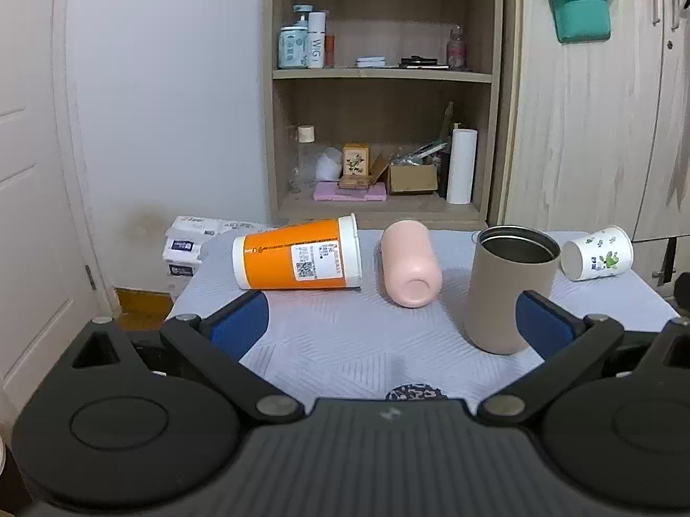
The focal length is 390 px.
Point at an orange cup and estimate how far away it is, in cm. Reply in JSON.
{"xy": [309, 256], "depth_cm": 39.1}
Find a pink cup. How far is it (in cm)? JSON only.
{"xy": [413, 279], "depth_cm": 38.5}
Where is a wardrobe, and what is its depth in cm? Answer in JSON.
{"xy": [597, 120], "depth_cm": 74.9}
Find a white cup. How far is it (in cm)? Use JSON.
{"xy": [606, 251], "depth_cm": 43.5}
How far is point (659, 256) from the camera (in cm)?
89.7
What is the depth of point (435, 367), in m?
0.322
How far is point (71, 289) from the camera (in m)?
1.018
